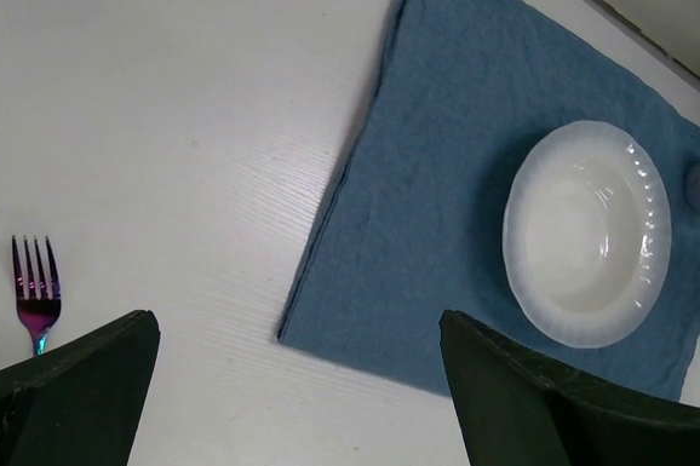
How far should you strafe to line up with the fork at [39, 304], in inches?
7.0 in to the left.
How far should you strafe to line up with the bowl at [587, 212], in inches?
10.8 in to the right.
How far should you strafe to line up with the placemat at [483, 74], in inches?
6.2 in to the right.
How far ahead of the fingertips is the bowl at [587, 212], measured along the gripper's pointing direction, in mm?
Roughly 251 mm.
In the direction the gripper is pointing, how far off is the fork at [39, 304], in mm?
Roughly 97 mm.
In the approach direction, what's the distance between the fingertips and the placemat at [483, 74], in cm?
Roughly 31.9 cm.
